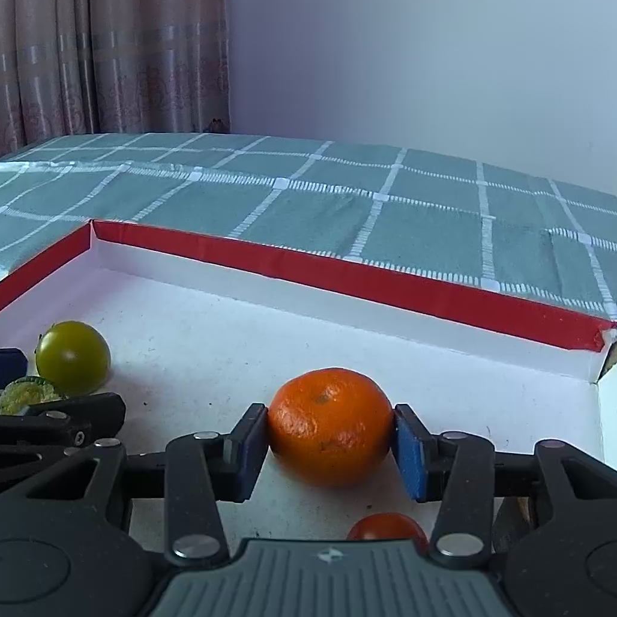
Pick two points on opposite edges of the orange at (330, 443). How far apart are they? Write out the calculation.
Real span ~ 3.6 cm
Edges: (330, 368), (330, 485)
Span in the image = 485 - 368 = 117 px
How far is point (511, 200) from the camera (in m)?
0.41
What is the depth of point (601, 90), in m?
0.73
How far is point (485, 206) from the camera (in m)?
0.39
